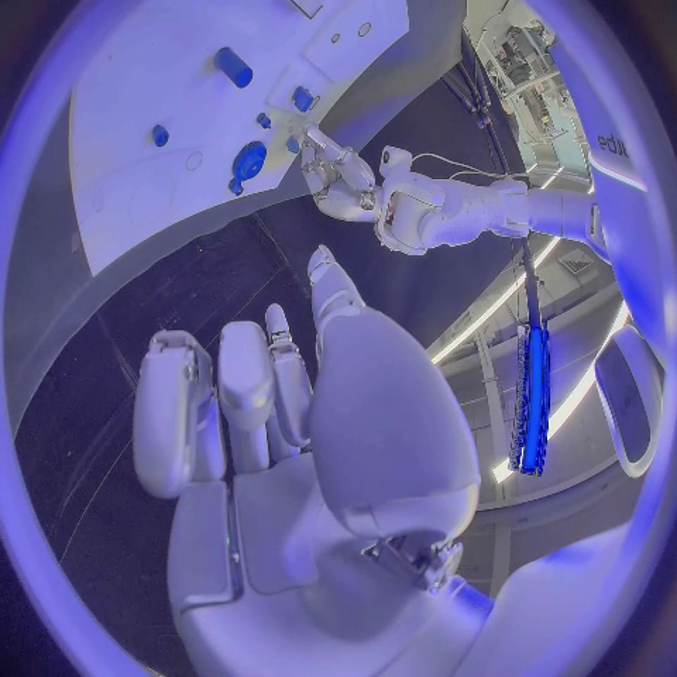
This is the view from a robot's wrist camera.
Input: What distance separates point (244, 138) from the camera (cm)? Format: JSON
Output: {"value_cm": 19.0}
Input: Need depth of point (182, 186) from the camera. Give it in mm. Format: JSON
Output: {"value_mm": 165}
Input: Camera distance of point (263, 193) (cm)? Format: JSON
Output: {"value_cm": 36.9}
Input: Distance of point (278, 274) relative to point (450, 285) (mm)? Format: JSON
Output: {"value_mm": 1065}
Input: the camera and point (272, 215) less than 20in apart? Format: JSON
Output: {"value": false}
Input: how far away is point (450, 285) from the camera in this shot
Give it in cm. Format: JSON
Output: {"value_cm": 107.8}
